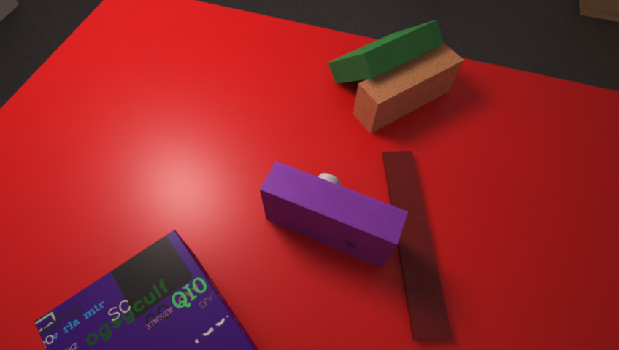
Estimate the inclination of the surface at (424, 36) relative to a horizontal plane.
45 deg
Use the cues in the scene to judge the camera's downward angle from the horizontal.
60 deg
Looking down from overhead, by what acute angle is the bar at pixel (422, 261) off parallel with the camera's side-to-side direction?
88 deg
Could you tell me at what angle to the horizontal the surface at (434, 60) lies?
0 deg
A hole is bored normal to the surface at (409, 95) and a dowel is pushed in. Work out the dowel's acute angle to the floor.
0 deg
